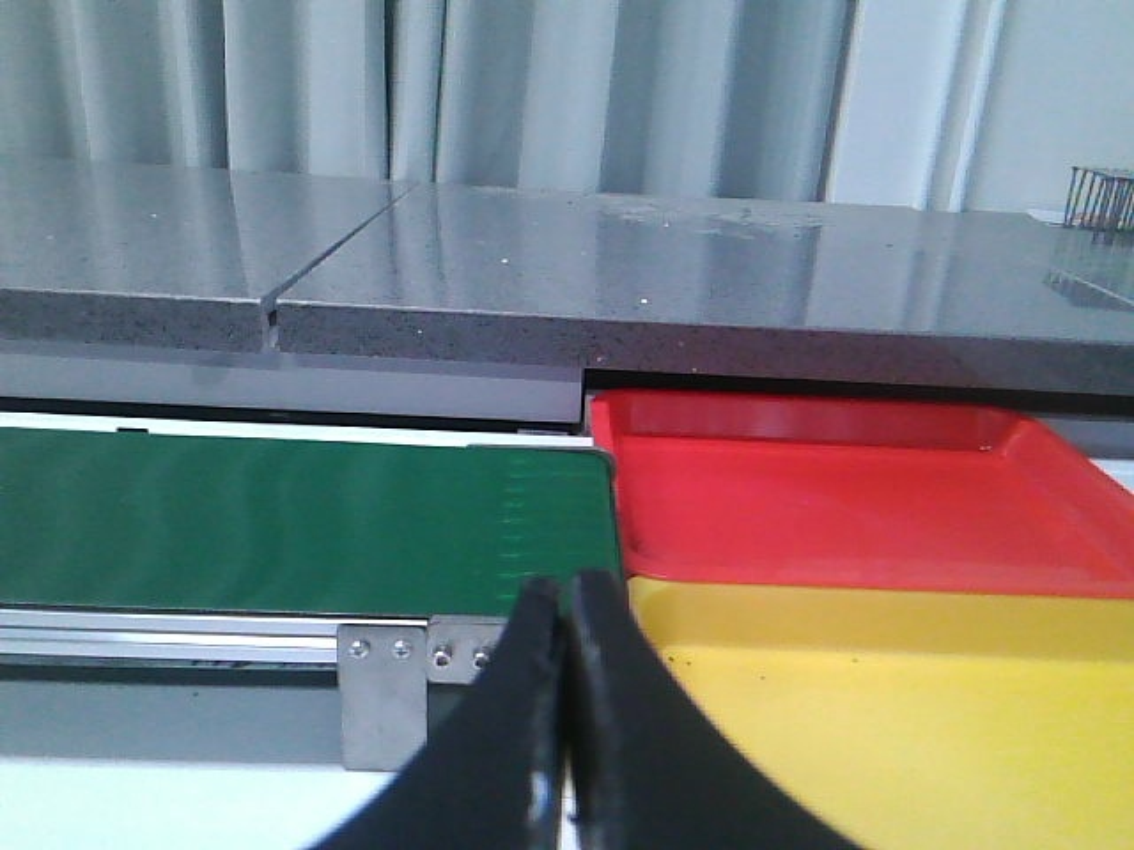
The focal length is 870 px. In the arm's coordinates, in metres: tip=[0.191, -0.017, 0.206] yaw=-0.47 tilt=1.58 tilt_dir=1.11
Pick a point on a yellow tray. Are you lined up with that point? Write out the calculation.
Yellow tray: at (904, 710)
Spot straight below the gripper: below the picture
Gap right in the picture ≈ 0.144 m
Gap up in the picture ≈ 0.222 m
Picture right, in the arm's axes = (cos(yaw), sin(yaw)) = (cos(-0.47), sin(-0.47)) = (0.892, -0.453)
Picture up, in the arm's axes = (-sin(yaw), cos(yaw)) = (0.453, 0.892)
Move = gap right * picture right + gap up * picture up = 0.144 * (0.892, -0.453) + 0.222 * (0.453, 0.892) = (0.229, 0.133) m
Target = tip + move = (0.191, -0.017) + (0.229, 0.133) = (0.420, 0.116) m
Length of the move = sqrt(0.229^2 + 0.133^2) = 0.265 m
Lined up (within 0.02 m)? 0.265 >= 0.02, so no
